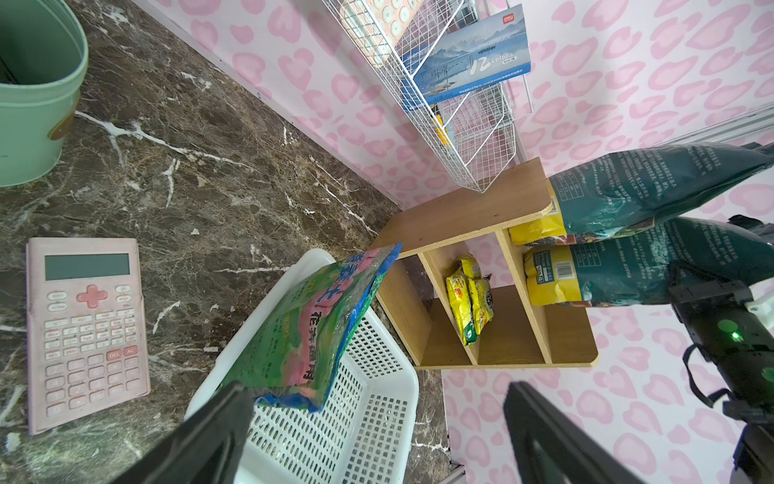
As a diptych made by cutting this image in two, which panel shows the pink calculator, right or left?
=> left
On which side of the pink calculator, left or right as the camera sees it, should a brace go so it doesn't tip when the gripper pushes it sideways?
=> left
